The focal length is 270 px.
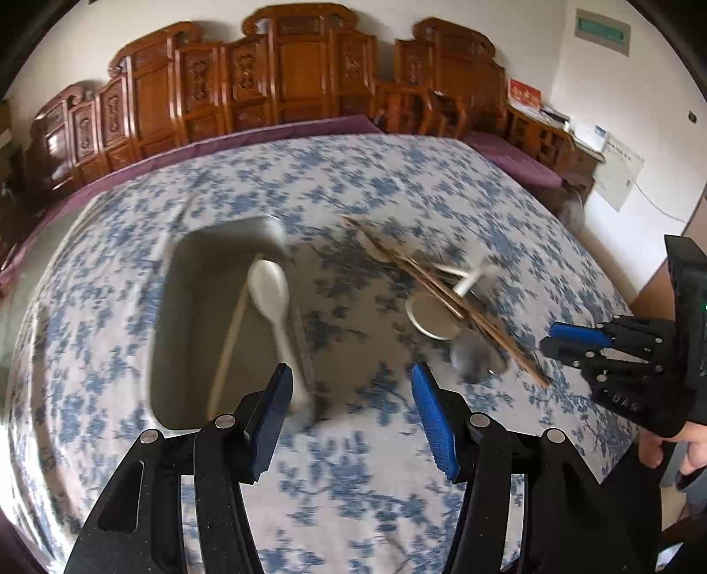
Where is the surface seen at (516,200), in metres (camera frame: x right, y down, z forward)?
(0.333, -0.204, 0.455)

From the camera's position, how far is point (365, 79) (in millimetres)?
959

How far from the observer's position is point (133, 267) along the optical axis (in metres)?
0.289

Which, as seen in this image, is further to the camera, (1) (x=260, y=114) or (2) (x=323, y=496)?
(1) (x=260, y=114)

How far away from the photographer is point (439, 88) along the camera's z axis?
1034 millimetres

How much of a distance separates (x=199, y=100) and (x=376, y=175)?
105.8 cm

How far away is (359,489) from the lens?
0.542 ft

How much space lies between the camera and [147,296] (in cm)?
26.0

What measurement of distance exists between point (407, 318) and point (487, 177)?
44.9 cm

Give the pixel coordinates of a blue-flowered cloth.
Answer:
[353,186]

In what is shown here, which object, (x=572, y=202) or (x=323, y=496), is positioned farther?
(x=572, y=202)

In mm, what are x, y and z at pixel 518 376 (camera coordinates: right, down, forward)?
(163, 76, 226)

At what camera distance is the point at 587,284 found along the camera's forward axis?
12.56 inches

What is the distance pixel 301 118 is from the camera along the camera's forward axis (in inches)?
40.36

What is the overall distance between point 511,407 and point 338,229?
28.7cm

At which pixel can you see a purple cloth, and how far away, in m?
(283,132), 0.912 m

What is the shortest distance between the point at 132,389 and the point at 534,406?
392 mm

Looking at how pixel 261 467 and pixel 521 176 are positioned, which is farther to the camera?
pixel 521 176

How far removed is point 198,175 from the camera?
452 millimetres
